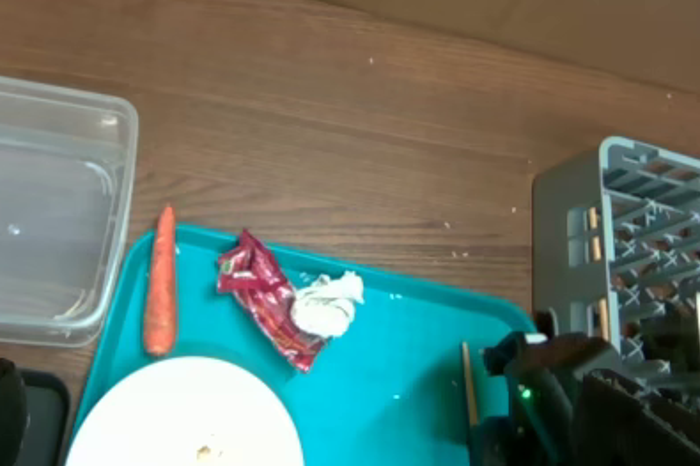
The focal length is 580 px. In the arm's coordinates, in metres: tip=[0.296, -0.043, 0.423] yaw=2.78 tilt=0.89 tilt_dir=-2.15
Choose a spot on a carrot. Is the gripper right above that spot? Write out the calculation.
Carrot: pixel (160, 325)
Where the gripper would land: (163, 421)
Gap right in the picture ≈ -0.011 m
Gap up in the picture ≈ 0.075 m
Picture right, in the arm's axes = (cos(yaw), sin(yaw)) = (cos(2.78), sin(2.78)) = (-0.935, 0.354)
Picture up, in the arm's axes = (-sin(yaw), cos(yaw)) = (-0.354, -0.935)
Move = gap right * picture right + gap up * picture up = -0.011 * (-0.935, 0.354) + 0.075 * (-0.354, -0.935) = (-0.016, -0.074) m
Target = tip + move = (0.296, -0.043) + (-0.016, -0.074) = (0.280, -0.117) m
Length of the move = sqrt((-0.016)^2 + (-0.074)^2) = 0.076 m
Lined up (within 0.02 m)? 0.076 >= 0.02, so no
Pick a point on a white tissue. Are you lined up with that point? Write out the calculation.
White tissue: pixel (325, 302)
Where the gripper would land: (163, 421)
Gap right in the picture ≈ 0.130 m
Gap up in the picture ≈ 0.101 m
Picture right, in the arm's axes = (cos(yaw), sin(yaw)) = (cos(2.78), sin(2.78)) = (-0.935, 0.354)
Picture up, in the arm's axes = (-sin(yaw), cos(yaw)) = (-0.354, -0.935)
Move = gap right * picture right + gap up * picture up = 0.130 * (-0.935, 0.354) + 0.101 * (-0.354, -0.935) = (-0.157, -0.048) m
Target = tip + move = (0.296, -0.043) + (-0.157, -0.048) = (0.139, -0.091) m
Length of the move = sqrt((-0.157)^2 + (-0.048)^2) = 0.164 m
Lined up (within 0.02 m)? 0.164 >= 0.02, so no
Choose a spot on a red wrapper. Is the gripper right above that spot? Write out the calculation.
Red wrapper: pixel (254, 280)
Where the gripper would land: (163, 421)
Gap right in the picture ≈ 0.066 m
Gap up in the picture ≈ 0.117 m
Picture right, in the arm's axes = (cos(yaw), sin(yaw)) = (cos(2.78), sin(2.78)) = (-0.935, 0.354)
Picture up, in the arm's axes = (-sin(yaw), cos(yaw)) = (-0.354, -0.935)
Move = gap right * picture right + gap up * picture up = 0.066 * (-0.935, 0.354) + 0.117 * (-0.354, -0.935) = (-0.103, -0.086) m
Target = tip + move = (0.296, -0.043) + (-0.103, -0.086) = (0.193, -0.129) m
Length of the move = sqrt((-0.103)^2 + (-0.086)^2) = 0.134 m
Lined up (within 0.02 m)? 0.134 >= 0.02, so no
